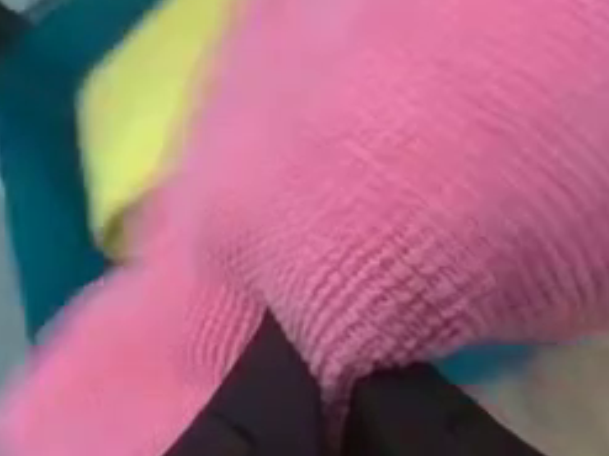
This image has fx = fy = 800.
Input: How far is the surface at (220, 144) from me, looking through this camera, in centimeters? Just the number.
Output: 12.2
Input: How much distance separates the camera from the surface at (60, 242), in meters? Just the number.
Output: 0.351
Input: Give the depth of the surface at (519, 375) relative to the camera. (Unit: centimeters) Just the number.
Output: 28.1
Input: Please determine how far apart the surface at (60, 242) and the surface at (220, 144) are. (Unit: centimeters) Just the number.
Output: 24.9
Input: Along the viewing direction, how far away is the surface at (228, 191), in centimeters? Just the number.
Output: 11.5
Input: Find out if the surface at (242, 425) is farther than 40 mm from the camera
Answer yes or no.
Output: yes
